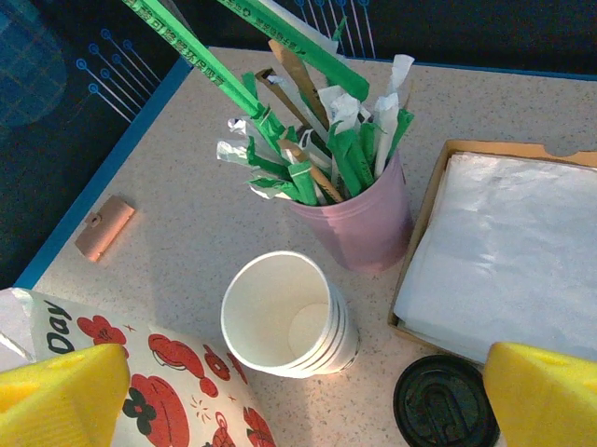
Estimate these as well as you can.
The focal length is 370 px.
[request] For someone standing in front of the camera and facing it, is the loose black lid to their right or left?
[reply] left
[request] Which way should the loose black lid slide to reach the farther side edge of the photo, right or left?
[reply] left
